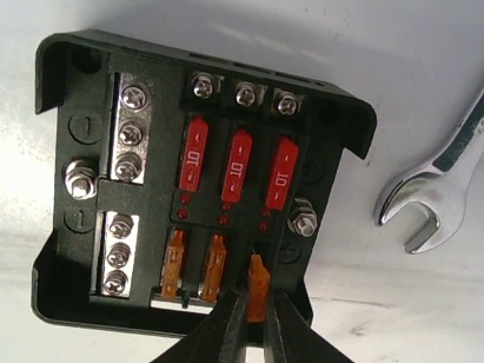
distance from fingertips to the tiny orange fuse at (258,278) = 1.0 cm
fingertip advance needed to reach the wrench = 4.1 cm
the fuse box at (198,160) lateral side relative to the gripper = left
end effector lateral offset to the wrench = 6.8 cm to the right
